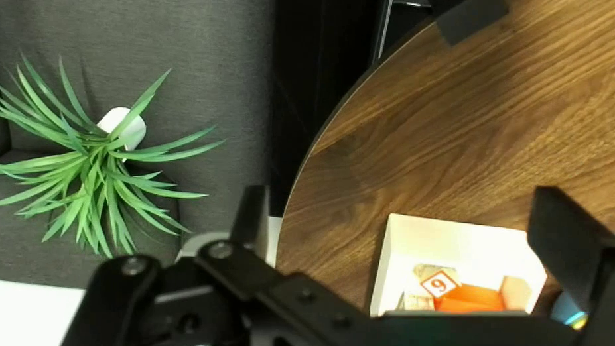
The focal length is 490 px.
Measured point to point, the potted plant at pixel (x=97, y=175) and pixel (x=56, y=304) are 49.4cm apart.
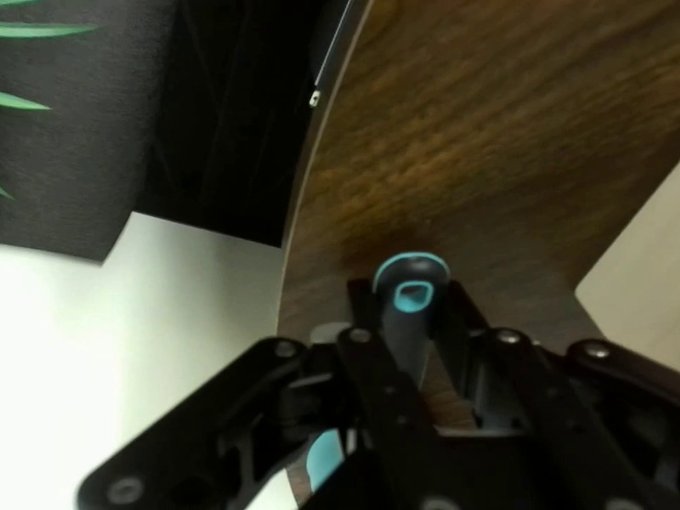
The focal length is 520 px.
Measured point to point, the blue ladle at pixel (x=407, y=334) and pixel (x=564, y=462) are 9.2cm apart.
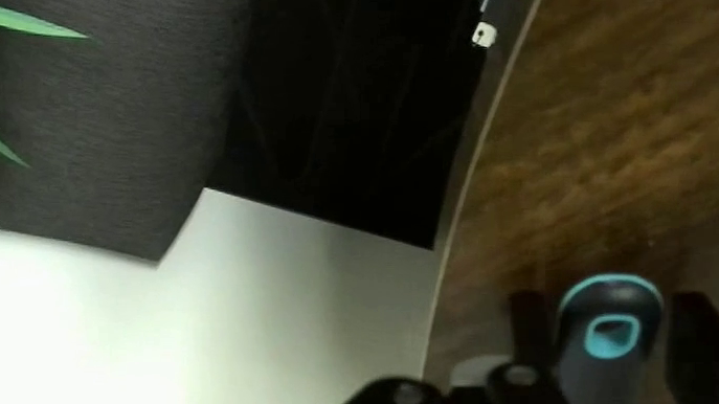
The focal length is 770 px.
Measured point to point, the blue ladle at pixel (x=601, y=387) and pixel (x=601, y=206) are 4.2cm apart.
